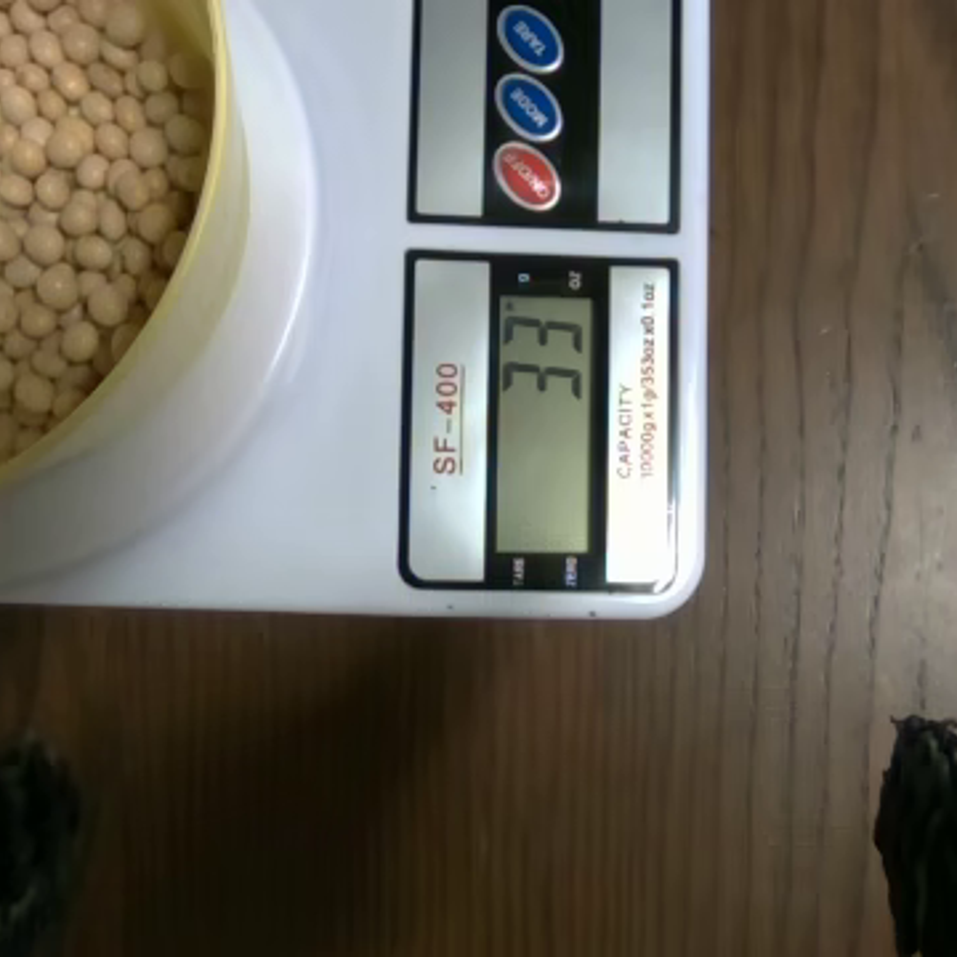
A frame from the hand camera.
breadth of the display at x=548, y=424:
20 mm.
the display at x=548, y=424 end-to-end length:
52 mm.
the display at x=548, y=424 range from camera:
175 mm.
